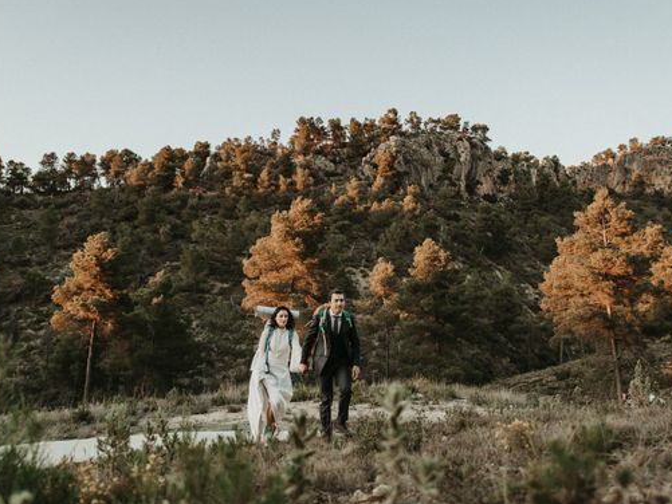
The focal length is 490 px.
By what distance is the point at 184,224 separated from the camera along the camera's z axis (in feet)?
176

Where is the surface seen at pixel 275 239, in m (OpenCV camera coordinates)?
(-3.24, -0.69, 26.83)

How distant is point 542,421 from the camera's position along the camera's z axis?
6.61 m

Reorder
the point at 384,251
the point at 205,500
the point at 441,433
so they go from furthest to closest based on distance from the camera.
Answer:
the point at 384,251, the point at 441,433, the point at 205,500

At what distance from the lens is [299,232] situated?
88.7ft

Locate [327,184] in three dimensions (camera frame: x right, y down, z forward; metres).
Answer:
(-1.06, -9.76, 70.59)

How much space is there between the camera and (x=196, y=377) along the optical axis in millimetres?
29908

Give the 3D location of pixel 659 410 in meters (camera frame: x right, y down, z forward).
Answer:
(4.12, 2.02, 5.96)

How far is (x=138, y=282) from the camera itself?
42.9m

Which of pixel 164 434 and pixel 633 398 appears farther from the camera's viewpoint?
pixel 633 398

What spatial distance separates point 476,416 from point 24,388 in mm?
30710

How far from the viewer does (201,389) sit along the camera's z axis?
97.1 ft

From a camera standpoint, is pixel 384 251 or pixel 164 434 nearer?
pixel 164 434

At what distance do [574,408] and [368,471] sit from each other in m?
5.33

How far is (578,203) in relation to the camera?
7296 centimetres

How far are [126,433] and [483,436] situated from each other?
377cm

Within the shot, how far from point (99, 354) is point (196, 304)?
435 inches

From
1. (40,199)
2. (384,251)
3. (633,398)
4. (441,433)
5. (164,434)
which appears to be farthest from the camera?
(40,199)

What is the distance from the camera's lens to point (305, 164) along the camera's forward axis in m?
73.1

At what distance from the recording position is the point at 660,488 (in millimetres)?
2968

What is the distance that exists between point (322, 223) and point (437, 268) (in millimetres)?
7326

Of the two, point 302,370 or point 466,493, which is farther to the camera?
point 302,370

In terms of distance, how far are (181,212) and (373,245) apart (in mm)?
22096
